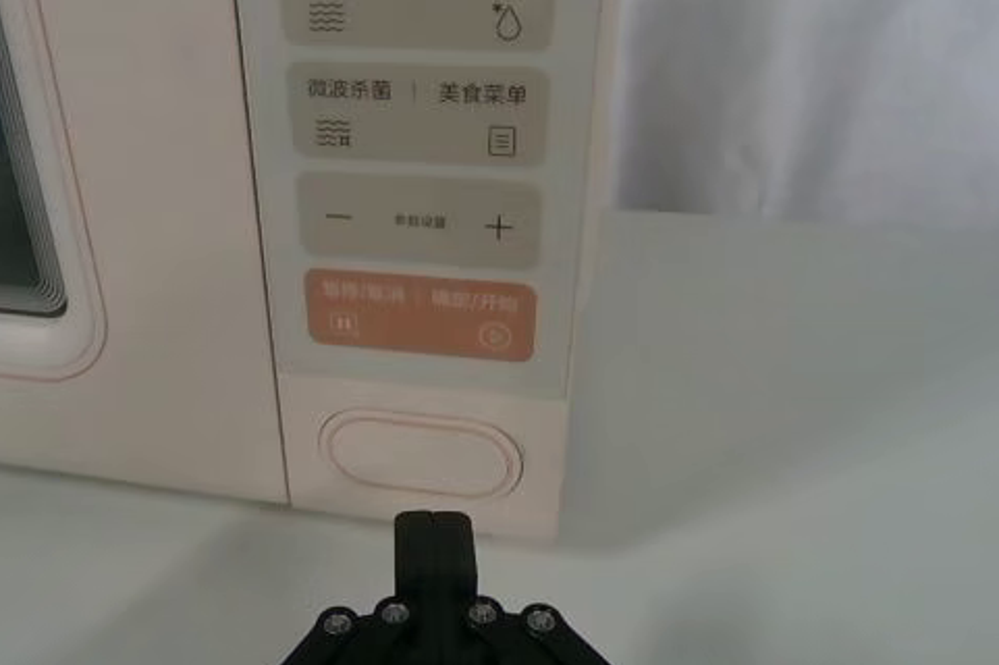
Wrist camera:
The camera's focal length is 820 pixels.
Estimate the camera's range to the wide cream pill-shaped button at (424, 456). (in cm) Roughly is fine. approximately 23 cm
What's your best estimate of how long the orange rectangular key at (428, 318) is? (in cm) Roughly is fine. approximately 6 cm
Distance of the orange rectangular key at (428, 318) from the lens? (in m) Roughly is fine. approximately 0.21 m
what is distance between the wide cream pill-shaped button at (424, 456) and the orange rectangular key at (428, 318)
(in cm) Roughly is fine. approximately 5 cm
